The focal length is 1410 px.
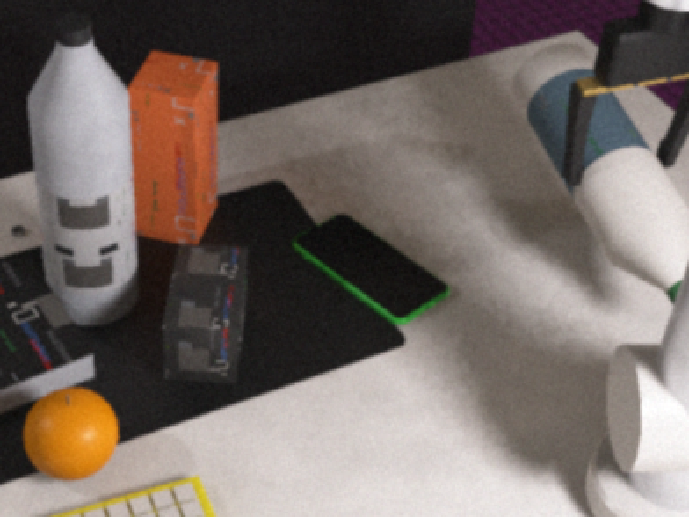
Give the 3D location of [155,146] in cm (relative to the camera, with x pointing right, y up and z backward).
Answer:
(-18.5, 10.9, -137.4)

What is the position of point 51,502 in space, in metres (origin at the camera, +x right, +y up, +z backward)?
(-0.245, -0.204, -1.195)

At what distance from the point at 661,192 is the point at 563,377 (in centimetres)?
19.5

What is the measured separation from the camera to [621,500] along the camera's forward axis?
46.67 inches

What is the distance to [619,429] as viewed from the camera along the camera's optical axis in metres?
1.16

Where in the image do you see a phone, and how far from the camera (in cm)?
[371,268], 142.4 cm

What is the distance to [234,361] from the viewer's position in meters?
1.29

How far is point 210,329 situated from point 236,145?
0.38 metres

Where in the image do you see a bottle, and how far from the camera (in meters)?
(85, 178), 1.237 meters

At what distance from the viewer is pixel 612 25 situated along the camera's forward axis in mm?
1213

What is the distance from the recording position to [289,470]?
1235 millimetres

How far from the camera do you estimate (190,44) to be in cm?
183.3

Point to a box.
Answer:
[206, 313]

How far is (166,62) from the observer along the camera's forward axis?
1.37 metres

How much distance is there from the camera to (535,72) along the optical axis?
1425mm
